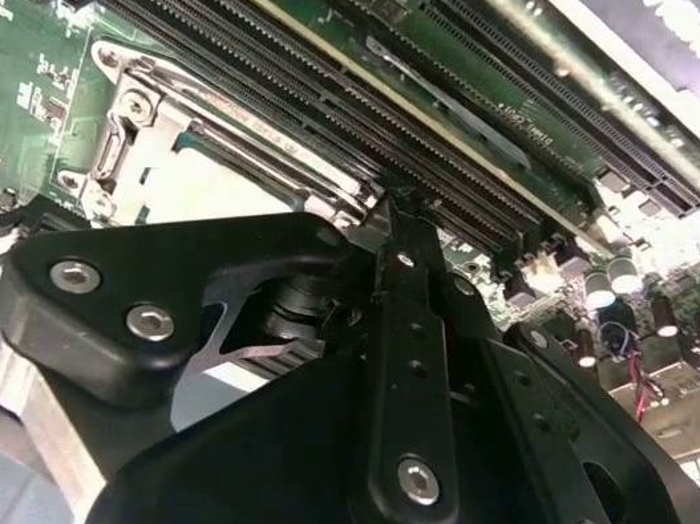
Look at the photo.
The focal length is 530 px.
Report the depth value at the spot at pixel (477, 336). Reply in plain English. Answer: Seen from the camera, the spot at pixel (477, 336) lies at a depth of 10.6 centimetres.
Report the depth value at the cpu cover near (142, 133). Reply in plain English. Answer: Seen from the camera, the cpu cover near (142, 133) lies at a depth of 15.2 centimetres.
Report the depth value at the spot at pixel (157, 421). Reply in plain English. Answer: Seen from the camera, the spot at pixel (157, 421) lies at a depth of 7.2 centimetres.
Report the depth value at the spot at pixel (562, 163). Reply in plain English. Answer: Seen from the camera, the spot at pixel (562, 163) lies at a depth of 14.2 centimetres.
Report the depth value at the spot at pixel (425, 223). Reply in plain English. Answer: Seen from the camera, the spot at pixel (425, 223) lies at a depth of 14.3 centimetres.
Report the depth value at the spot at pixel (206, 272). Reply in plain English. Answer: Seen from the camera, the spot at pixel (206, 272) lies at a depth of 8.6 centimetres.
